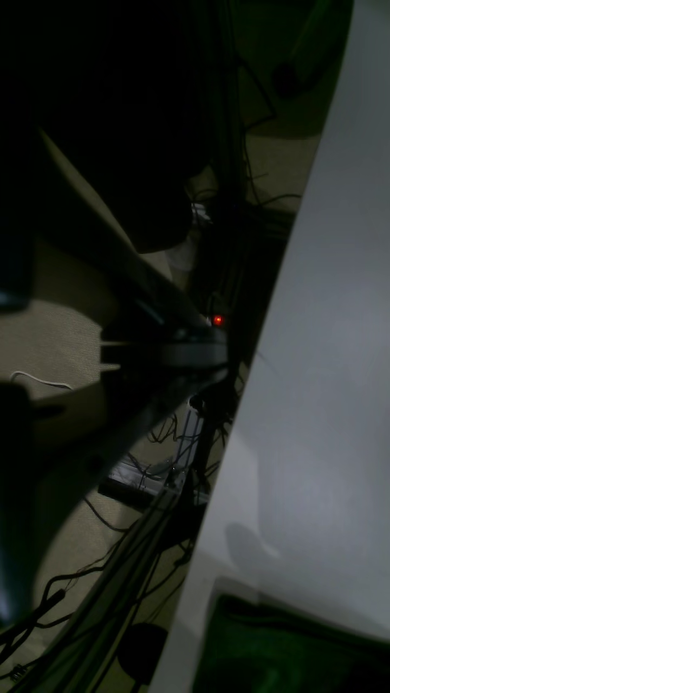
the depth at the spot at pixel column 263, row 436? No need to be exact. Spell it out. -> six inches
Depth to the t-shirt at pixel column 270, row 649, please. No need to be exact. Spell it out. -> six inches
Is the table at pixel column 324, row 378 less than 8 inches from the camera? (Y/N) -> Y
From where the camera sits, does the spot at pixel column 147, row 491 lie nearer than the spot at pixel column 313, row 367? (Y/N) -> N
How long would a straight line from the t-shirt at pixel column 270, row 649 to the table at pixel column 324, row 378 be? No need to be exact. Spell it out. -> six inches
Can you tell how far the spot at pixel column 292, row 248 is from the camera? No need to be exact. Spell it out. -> six inches
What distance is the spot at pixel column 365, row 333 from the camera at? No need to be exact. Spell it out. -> six inches
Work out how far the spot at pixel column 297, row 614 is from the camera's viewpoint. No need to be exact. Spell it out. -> six inches
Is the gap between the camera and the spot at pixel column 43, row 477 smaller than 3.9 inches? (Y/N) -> Y
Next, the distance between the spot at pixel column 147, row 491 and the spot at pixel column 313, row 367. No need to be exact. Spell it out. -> thirty-four inches
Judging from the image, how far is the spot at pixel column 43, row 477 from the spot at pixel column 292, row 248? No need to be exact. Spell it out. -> six inches
